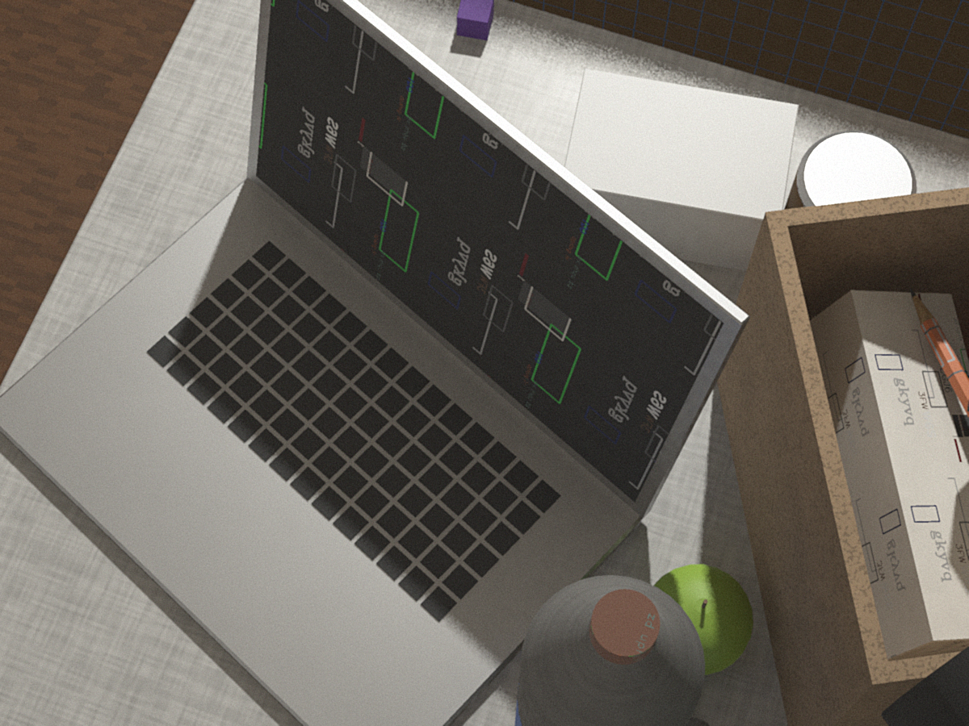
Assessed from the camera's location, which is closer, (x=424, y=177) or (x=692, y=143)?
(x=424, y=177)

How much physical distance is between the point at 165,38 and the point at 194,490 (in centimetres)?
131.1

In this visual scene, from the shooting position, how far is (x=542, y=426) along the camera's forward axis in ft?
3.65

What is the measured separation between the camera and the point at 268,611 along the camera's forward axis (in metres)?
1.07

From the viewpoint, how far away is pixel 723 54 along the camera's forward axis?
1.82 m

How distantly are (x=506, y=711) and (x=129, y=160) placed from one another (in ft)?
1.51

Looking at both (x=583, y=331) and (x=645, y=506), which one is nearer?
(x=583, y=331)

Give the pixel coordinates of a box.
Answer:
[683, 161]

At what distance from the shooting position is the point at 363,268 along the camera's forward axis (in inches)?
45.27

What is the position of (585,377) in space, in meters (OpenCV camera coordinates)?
(0.060, 0.008, 1.043)

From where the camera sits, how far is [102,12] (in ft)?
7.55

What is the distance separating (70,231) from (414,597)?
1.24 metres

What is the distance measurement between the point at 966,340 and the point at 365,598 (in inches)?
16.58

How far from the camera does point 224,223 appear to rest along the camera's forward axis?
1173 mm

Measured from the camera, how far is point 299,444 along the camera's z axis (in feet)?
3.64

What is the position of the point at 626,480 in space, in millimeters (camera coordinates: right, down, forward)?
(88, 73, 1079)

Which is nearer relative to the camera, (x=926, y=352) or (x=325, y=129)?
(x=926, y=352)

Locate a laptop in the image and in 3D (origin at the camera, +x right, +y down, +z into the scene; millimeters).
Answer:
(379, 385), at (-68, 14, 1126)

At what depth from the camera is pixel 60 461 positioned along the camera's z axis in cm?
110.6
